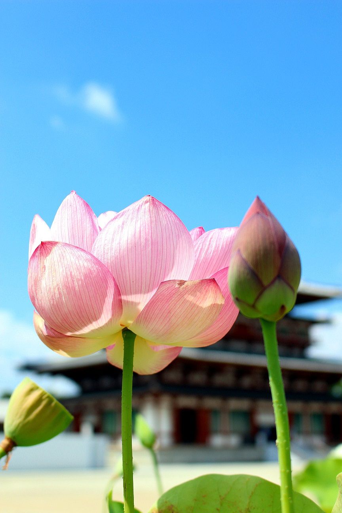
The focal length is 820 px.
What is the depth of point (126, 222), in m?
0.727
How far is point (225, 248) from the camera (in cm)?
74.7
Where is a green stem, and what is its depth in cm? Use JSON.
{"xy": [156, 471], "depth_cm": 143.5}
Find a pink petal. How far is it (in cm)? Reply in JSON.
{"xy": [144, 251], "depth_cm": 71.9}
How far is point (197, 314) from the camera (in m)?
0.701
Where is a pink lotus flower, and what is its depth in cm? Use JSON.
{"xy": [128, 282], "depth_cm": 72.7}
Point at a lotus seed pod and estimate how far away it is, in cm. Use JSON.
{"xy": [34, 415], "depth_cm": 76.7}
